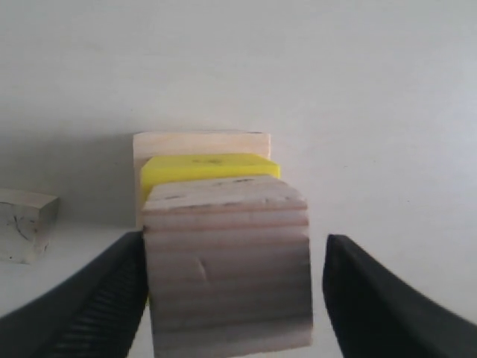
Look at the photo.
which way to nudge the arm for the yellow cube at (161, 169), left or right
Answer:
left
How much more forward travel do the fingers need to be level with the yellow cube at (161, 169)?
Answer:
about 0.041 meters
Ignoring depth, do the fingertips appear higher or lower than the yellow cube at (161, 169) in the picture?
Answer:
lower
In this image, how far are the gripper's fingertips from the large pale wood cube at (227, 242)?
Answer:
about 0.015 meters
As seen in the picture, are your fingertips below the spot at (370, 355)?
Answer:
no
